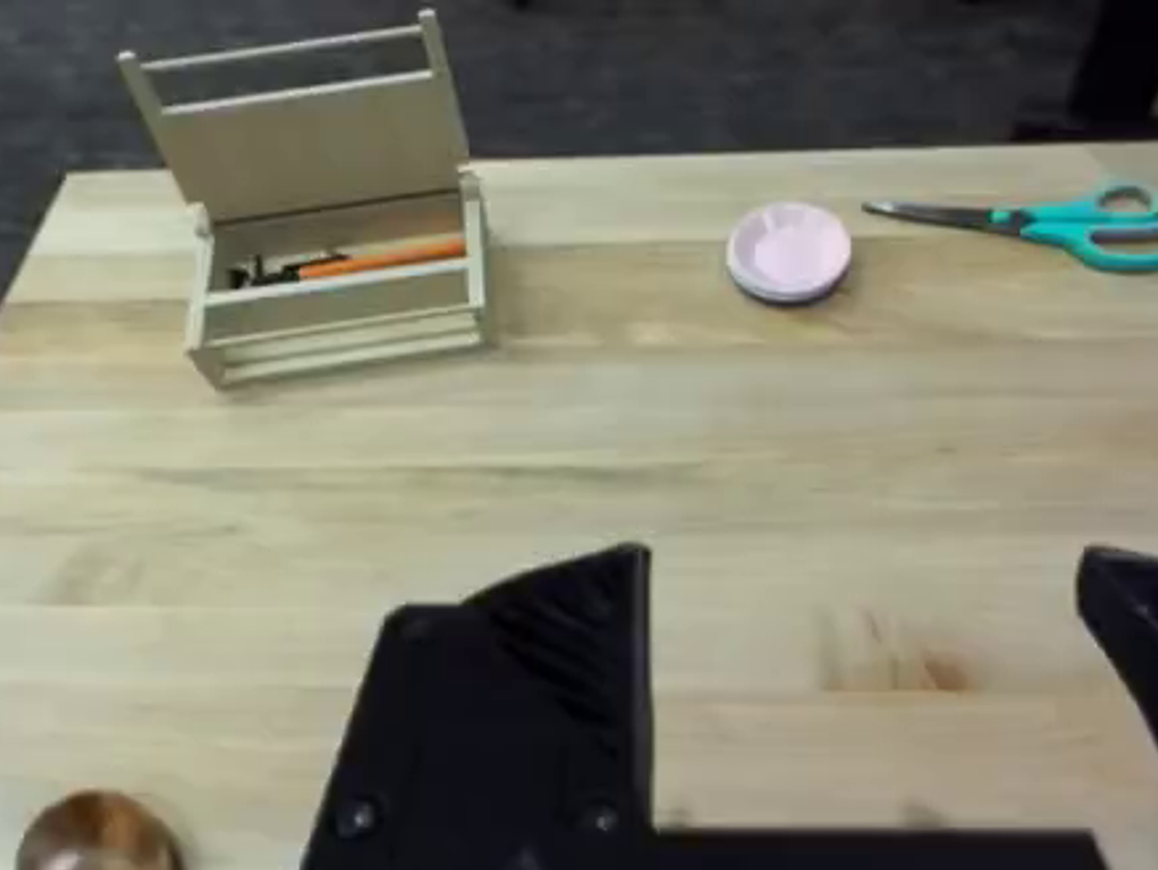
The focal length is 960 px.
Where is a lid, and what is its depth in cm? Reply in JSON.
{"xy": [337, 144], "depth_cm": 62.0}
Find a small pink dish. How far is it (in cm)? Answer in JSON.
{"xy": [785, 250], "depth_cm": 64.3}
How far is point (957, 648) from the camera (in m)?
0.498
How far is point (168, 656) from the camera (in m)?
0.527
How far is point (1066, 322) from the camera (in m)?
0.598
